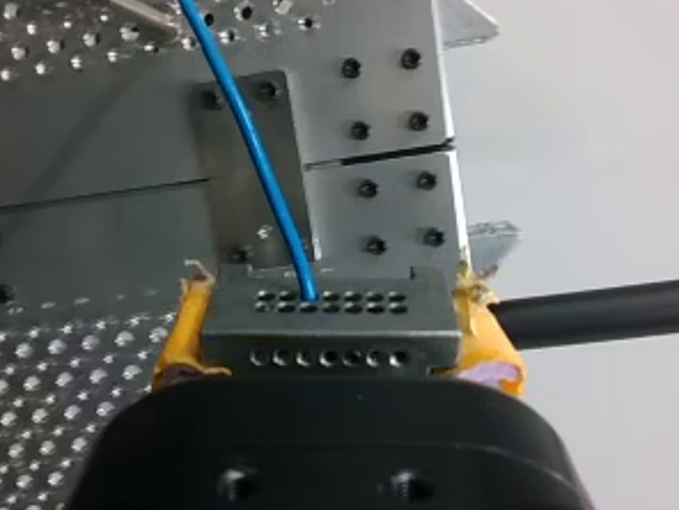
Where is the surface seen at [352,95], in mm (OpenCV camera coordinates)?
(6, -83, 357)

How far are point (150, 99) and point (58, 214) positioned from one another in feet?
0.274

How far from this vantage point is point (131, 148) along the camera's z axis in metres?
0.371

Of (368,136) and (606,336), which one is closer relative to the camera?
(368,136)

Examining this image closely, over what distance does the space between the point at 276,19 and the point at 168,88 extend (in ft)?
0.221

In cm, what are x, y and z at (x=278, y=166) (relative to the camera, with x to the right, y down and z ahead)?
(-3.2, -4.7, 36.1)

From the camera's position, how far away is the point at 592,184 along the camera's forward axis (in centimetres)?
38.4

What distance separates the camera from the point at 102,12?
0.361 metres

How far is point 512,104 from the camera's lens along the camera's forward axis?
14.83 inches

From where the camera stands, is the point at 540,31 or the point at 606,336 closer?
the point at 540,31

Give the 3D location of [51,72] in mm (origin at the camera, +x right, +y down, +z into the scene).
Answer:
(-154, -98, 368)

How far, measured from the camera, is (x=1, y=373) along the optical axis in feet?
1.316

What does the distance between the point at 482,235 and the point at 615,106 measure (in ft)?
0.321

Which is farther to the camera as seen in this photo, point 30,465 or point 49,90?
point 30,465

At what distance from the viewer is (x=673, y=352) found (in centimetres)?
40.9

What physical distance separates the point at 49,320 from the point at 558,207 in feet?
0.972

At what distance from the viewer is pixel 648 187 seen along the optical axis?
38.1cm

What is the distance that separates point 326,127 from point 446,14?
0.283ft

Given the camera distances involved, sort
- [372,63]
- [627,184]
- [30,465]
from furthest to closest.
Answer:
[30,465]
[627,184]
[372,63]

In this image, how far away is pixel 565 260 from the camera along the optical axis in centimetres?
39.3

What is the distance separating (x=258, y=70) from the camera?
357 mm

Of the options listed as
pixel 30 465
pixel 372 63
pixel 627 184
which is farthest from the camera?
pixel 30 465

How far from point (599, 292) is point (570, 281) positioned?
0.057 ft
